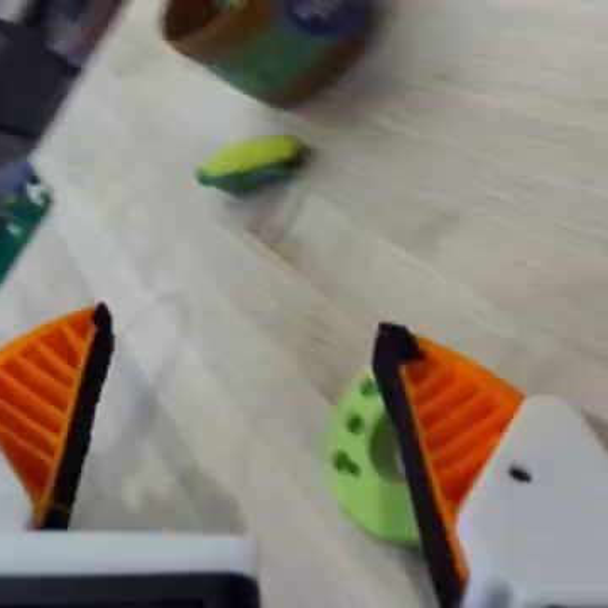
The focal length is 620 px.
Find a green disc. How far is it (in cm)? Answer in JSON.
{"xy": [370, 488], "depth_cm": 28.1}
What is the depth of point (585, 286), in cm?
26.5
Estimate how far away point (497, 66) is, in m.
0.34
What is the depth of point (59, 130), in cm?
85.1
